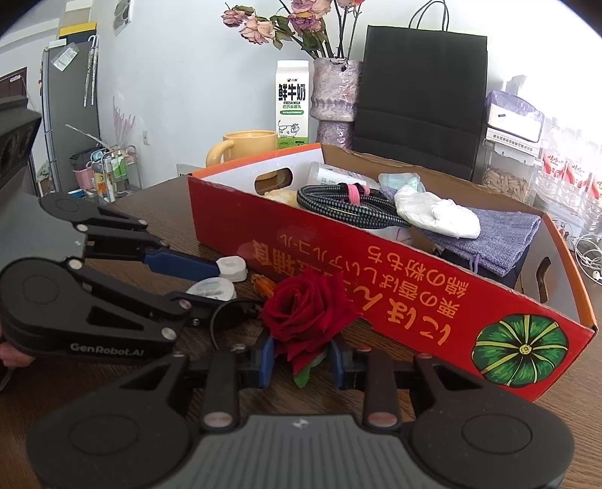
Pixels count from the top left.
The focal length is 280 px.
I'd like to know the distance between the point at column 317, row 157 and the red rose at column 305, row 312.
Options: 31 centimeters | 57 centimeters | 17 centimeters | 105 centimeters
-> 31 centimeters
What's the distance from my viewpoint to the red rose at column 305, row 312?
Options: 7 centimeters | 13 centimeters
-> 13 centimeters
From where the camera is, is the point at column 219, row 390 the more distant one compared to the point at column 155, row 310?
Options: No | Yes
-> No
